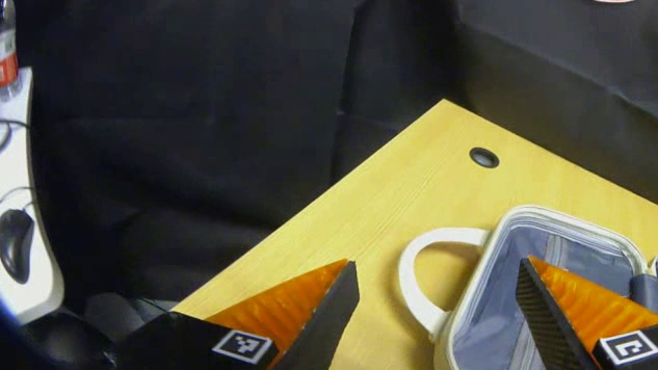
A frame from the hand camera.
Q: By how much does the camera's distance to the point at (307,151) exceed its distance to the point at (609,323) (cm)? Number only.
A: 62.5
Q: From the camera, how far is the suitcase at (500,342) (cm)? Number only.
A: 20.4
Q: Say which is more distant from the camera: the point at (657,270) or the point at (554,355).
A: point at (657,270)
